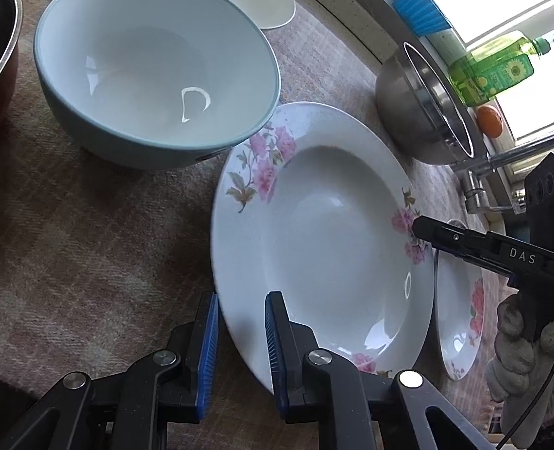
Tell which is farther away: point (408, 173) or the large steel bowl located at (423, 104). point (408, 173)
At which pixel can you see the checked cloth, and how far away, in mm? no checked cloth in view
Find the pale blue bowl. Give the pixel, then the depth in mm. (156, 65), 128mm
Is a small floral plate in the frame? yes
